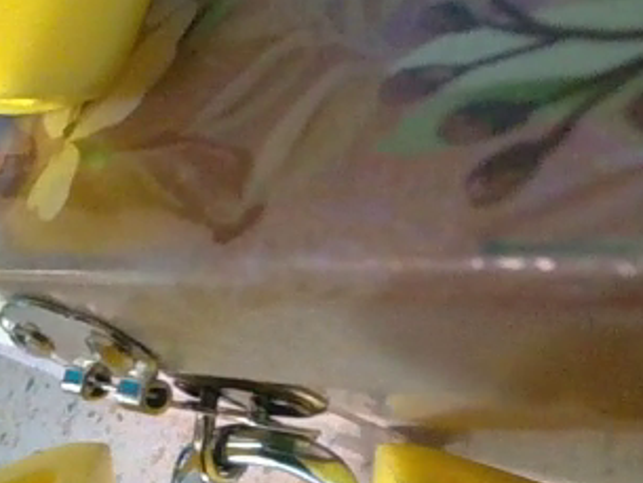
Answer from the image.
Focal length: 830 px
Which is the closer of the two, the point at 542,152 or the metal shackle located at 325,473? Tell me briefly. Answer: Closer: the point at 542,152
Which is the closer of the two, the point at 15,252 or the point at 163,462? Tell me briefly. Answer: Closer: the point at 15,252
Which is the closer of the two, the point at 403,131 or the point at 359,439? Tell me briefly. Answer: Closer: the point at 403,131
Are the camera and the point at 429,178 separated by more than 74 mm? Answer: no
Camera-to-point at 445,152 range? Answer in a sentence. Answer: I'd estimate 43 mm.
What's the as-the-crow-flies distance from the point at 359,439 to the metal shackle located at 325,473? Answer in a sentence. Answer: It's about 9 mm.
What's the length of the vector from the point at 429,178 to the point at 163,462? Answer in a sentence. Answer: The distance is about 153 mm.
